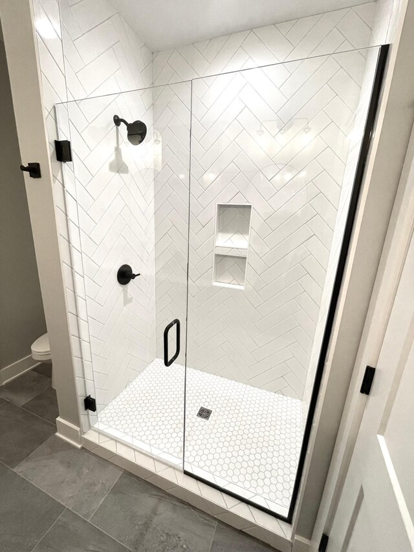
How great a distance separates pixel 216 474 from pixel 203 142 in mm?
2109

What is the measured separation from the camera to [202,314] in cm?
198

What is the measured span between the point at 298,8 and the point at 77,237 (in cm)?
178

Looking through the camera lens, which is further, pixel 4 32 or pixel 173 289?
pixel 173 289

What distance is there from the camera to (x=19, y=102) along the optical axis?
107 centimetres

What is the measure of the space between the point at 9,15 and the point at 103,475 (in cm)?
231

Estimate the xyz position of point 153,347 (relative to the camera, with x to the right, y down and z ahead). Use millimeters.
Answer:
(-455, 607, 1984)

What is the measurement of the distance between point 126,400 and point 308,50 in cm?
264

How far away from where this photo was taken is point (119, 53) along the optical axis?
142cm

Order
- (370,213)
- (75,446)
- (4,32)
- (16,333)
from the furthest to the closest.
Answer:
(16,333) → (75,446) → (4,32) → (370,213)

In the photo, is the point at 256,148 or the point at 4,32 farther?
the point at 256,148

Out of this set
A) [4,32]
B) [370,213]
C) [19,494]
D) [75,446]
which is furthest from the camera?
[75,446]

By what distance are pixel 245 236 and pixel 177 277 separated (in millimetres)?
606

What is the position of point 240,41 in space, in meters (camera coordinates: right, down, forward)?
(0.22, -1.52, 1.51)

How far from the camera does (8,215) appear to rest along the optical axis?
1865mm

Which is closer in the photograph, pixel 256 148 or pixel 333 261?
pixel 333 261

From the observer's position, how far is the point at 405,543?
0.48 m

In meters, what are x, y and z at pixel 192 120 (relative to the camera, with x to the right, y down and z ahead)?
(-0.10, -1.12, 1.67)

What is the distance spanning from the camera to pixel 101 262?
4.92ft

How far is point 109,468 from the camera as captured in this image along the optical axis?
4.60ft

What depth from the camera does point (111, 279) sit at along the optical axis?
160cm

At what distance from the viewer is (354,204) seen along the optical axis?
796 mm

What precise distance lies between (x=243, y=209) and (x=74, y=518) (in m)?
2.03
